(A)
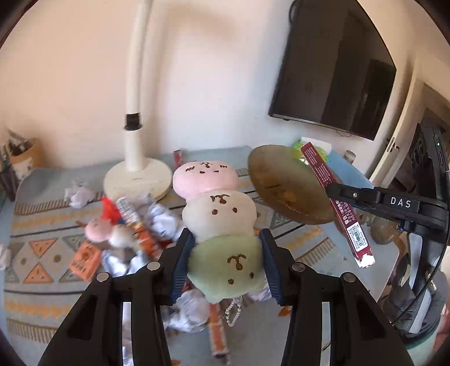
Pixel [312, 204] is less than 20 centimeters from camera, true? No.
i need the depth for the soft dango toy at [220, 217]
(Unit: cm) Approximately 10.4 centimeters.
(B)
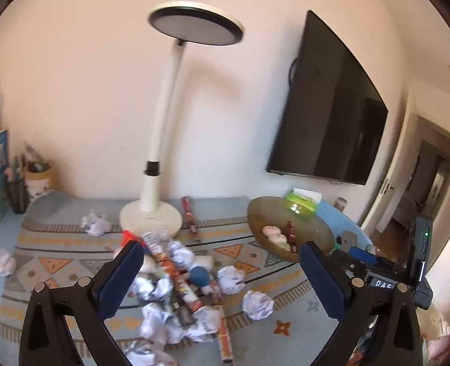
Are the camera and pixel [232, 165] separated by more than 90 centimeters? No.
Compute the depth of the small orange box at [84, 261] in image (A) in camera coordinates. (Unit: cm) Maybe 17.9 centimeters.
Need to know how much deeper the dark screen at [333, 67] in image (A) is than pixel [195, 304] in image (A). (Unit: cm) It's 21.0 centimeters farther away.
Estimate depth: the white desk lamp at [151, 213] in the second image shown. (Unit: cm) Maybe 43.1 centimeters.
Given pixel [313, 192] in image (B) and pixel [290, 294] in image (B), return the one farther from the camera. It's pixel [313, 192] in image (B).
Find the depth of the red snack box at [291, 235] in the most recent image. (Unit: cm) Its depth is about 48.0 centimeters.
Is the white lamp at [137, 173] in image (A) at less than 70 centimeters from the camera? Yes.
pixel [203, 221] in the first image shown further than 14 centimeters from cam No.
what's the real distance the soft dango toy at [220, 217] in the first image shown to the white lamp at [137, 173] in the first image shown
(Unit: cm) Close to 31.9 centimeters.
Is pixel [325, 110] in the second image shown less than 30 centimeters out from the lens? No.
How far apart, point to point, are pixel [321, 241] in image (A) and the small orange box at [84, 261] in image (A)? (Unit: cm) My estimate is 43.6 centimeters.
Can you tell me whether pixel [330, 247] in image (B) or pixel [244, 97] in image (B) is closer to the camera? That would be pixel [330, 247] in image (B).
